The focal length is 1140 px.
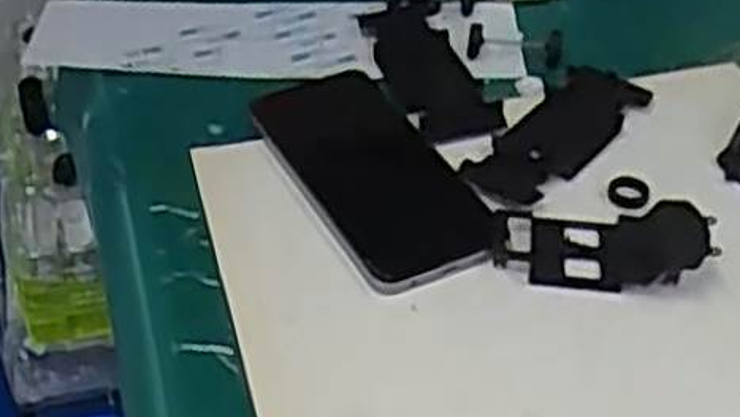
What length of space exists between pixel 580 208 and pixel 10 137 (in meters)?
0.653

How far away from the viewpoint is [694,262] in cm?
53.7

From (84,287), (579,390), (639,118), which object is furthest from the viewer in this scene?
(84,287)

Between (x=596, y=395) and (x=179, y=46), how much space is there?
1.108ft

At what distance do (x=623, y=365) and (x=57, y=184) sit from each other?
0.611 m

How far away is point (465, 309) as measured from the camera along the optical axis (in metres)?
0.534

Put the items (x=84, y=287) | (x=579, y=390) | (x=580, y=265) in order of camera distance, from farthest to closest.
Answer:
(x=84, y=287) > (x=580, y=265) > (x=579, y=390)

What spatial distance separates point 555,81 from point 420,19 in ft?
0.326

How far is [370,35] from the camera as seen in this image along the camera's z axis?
70.3 centimetres

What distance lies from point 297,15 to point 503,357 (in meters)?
0.299

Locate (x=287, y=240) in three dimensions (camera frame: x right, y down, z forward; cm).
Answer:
(-4.1, 1.6, 56.4)

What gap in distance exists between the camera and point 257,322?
1.697 ft

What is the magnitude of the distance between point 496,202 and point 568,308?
0.228 ft

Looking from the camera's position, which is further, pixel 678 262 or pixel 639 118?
pixel 639 118

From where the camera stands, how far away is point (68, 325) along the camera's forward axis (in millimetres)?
952

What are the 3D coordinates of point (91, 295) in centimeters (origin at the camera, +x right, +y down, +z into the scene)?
(-23.4, 7.3, 93.8)

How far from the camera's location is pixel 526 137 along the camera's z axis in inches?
24.59

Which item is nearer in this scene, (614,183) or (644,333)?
(644,333)

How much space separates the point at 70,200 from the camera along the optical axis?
95.8 cm

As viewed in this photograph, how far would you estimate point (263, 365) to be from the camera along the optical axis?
0.499m

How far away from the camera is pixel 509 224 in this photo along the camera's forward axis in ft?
1.853

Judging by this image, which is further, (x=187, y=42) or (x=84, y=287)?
(x=84, y=287)

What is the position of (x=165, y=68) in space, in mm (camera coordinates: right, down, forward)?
(-124, -85, 685)
